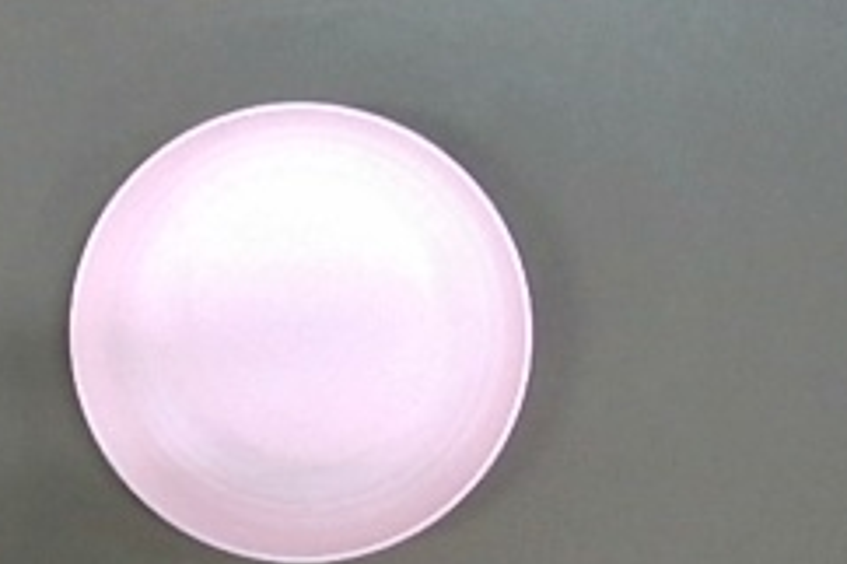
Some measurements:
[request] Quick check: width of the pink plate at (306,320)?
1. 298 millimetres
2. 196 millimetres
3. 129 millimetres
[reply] 2.
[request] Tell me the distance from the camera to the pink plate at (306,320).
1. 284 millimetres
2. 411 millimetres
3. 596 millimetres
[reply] 3.
